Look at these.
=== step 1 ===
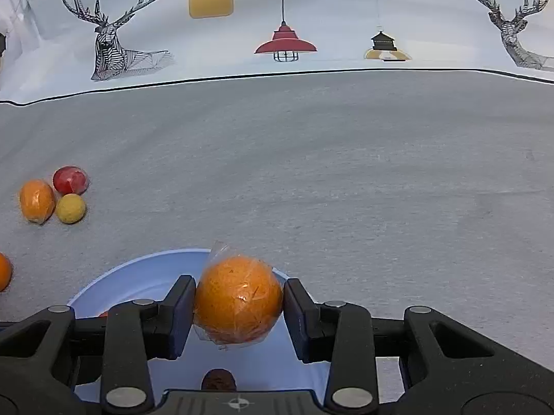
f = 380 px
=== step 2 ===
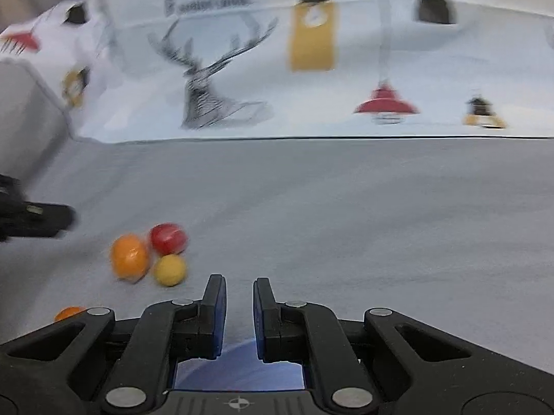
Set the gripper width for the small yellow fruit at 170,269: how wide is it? 1.2 in
